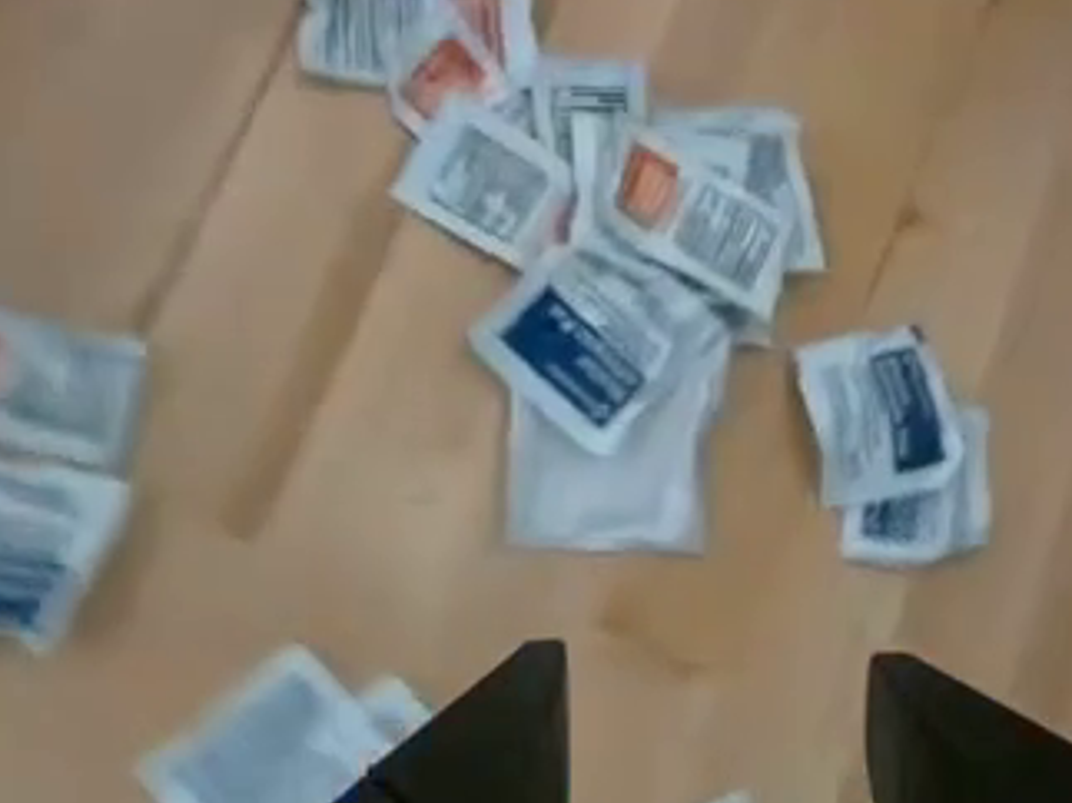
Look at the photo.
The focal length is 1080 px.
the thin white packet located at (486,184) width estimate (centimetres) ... 4.1
